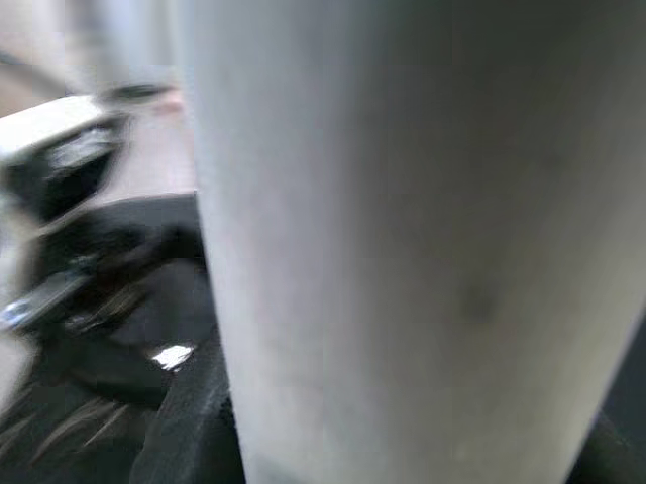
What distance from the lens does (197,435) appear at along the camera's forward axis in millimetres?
61

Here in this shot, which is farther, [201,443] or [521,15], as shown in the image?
[201,443]

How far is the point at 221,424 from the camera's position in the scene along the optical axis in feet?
0.21

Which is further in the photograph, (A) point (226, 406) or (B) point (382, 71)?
(A) point (226, 406)

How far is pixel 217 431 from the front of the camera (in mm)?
62

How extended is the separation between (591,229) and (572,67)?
1.8 centimetres

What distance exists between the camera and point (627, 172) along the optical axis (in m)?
0.04

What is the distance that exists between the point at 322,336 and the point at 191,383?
0.03 meters

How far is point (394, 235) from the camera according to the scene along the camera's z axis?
0.04 m

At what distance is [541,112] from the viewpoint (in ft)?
0.13

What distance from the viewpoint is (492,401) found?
0.180ft

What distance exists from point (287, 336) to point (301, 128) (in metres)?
0.03

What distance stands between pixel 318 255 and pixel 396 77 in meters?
0.02

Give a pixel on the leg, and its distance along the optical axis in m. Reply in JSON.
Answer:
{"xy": [403, 242], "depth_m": 0.045}

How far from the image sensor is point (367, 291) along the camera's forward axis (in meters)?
0.05

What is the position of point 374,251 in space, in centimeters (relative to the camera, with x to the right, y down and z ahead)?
(0.6, 0.1, 4.6)

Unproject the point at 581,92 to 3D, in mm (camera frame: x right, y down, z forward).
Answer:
(26, -15, 39)
